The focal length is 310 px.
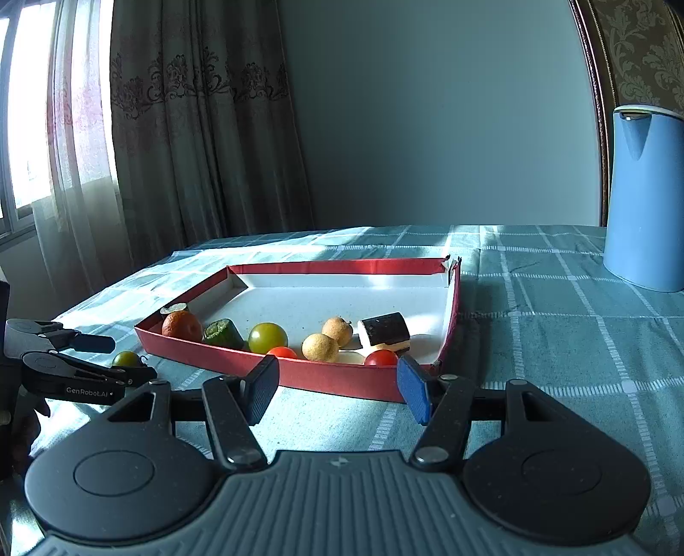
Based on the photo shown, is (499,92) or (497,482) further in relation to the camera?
(499,92)

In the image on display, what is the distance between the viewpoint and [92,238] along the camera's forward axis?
2.641 feet

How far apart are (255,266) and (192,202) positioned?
0.731 metres

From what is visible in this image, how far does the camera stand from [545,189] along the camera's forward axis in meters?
0.860

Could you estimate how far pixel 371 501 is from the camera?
44 mm

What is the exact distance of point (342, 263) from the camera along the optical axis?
1.303 ft

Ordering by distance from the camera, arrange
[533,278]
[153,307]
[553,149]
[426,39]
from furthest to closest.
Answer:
[426,39]
[553,149]
[153,307]
[533,278]

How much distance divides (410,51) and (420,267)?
1036mm

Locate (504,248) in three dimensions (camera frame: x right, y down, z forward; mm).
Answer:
(259, -56, 449)

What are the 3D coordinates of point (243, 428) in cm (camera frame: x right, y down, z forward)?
(-2.1, 3.3, 6.6)

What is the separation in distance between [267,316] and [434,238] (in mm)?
340

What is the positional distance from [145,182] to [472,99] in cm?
117.5

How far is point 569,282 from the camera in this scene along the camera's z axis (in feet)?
1.032

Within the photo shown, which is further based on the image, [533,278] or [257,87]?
[257,87]

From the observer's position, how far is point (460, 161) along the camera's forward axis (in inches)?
39.92

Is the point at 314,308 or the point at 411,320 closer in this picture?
the point at 411,320

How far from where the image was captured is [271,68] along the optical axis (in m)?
1.221

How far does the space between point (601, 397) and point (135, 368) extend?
14.40 inches

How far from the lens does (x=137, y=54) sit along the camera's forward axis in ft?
2.510

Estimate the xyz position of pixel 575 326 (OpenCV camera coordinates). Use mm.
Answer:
(218, 38, 234)

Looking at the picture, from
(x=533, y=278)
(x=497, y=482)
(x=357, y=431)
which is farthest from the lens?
(x=533, y=278)

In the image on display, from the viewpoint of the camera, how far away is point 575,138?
2.360 feet

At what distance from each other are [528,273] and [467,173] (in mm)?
787
